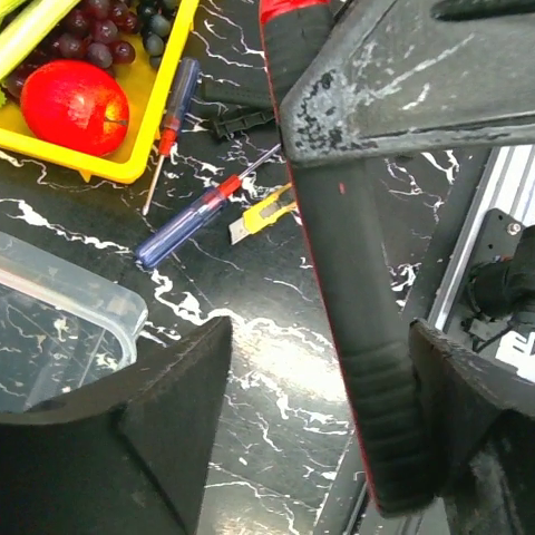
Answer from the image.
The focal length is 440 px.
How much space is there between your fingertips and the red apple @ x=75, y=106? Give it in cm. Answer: 30.7
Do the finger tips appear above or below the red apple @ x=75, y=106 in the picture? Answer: below
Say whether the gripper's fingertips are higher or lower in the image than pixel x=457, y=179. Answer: lower
